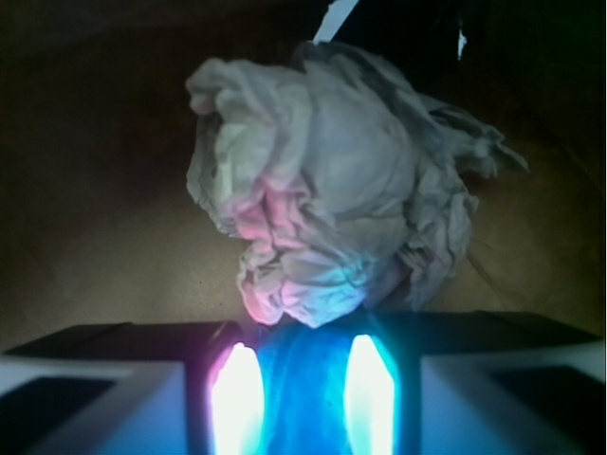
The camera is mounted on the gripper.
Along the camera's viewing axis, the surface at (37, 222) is 7.6 centimeters out.
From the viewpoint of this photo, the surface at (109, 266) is 8.2 centimeters away.
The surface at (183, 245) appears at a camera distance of 8.4 centimeters.
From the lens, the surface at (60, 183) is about 7.6 centimeters away.
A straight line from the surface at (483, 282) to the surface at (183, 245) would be 8.3 centimeters long.
